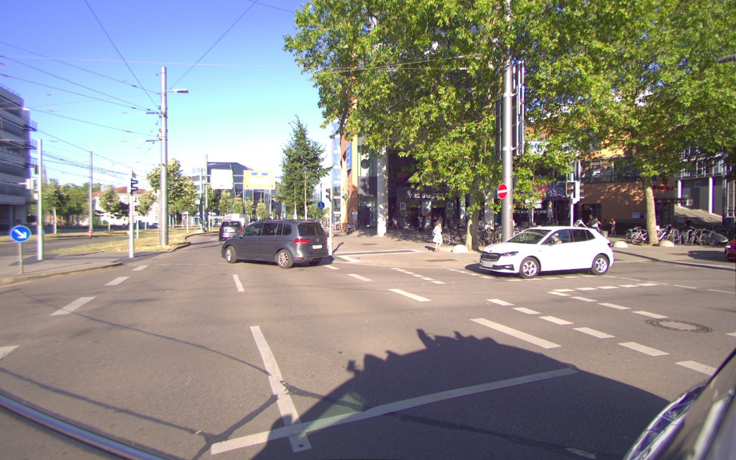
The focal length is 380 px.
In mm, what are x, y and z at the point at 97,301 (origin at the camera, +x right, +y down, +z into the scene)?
(-4761, 1307, 6836)

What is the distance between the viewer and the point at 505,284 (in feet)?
30.4

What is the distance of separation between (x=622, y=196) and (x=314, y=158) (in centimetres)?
4602

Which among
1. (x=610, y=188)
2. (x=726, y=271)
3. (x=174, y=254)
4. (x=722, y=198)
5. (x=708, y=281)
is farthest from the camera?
(x=722, y=198)

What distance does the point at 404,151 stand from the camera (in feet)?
64.5

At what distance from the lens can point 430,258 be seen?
1562cm

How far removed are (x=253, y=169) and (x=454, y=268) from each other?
126 feet

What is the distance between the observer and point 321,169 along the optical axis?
984 inches

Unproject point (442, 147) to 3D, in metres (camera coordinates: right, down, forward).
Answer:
(3.78, -3.59, 18.07)

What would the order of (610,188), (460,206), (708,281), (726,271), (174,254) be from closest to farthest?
(708,281) < (726,271) < (174,254) < (460,206) < (610,188)

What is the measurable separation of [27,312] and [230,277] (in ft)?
14.1

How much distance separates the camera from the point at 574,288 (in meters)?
8.45

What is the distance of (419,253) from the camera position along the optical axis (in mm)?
17531

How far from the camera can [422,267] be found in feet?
42.6

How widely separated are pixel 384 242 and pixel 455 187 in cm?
662

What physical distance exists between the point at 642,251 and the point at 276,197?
122ft

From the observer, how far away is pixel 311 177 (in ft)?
82.8

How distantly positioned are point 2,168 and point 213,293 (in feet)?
251

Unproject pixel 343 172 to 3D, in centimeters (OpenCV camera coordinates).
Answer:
(-277, -724, 5428)

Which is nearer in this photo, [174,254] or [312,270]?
[312,270]

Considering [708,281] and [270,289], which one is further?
[708,281]

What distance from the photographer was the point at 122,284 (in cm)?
869
